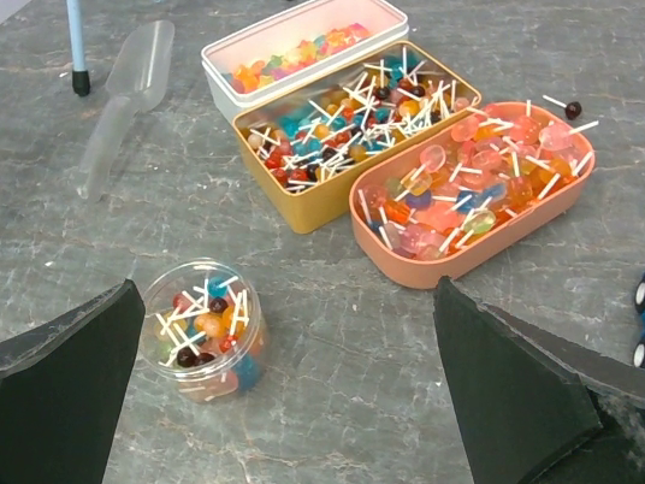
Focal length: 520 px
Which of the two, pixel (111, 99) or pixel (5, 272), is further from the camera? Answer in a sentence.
Comparing pixel (5, 272) and pixel (111, 99), the more distant object is pixel (111, 99).
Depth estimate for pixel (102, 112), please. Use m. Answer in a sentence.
Pixel (102, 112) appears at a camera distance of 0.547 m.
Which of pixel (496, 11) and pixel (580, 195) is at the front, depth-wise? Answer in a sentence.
Checking pixel (496, 11) against pixel (580, 195), the one with less depth is pixel (580, 195).
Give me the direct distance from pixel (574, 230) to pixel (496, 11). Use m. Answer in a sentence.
From pixel (574, 230) to pixel (496, 11) it is 0.312 m.
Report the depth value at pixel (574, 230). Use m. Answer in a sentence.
The distance from the camera to pixel (574, 230) is 0.414 m.
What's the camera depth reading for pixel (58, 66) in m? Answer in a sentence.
Pixel (58, 66) is at a depth of 0.621 m.
